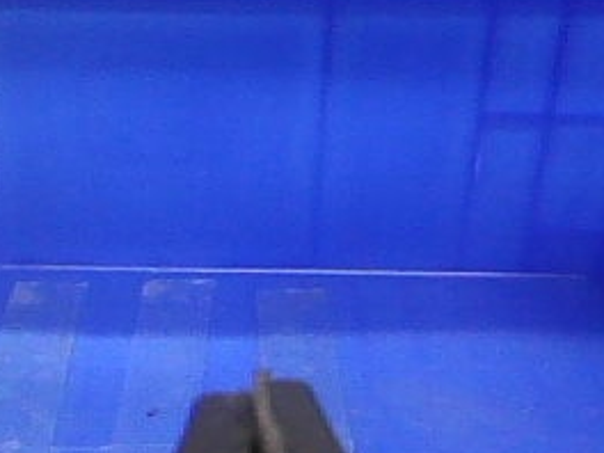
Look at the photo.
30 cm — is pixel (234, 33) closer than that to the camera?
no
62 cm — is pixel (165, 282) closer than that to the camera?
yes
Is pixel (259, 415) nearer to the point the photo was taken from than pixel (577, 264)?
yes
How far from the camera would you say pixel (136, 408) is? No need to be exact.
~41 cm
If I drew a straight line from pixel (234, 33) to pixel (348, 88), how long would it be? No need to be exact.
~5 cm
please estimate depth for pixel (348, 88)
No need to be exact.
~44 cm
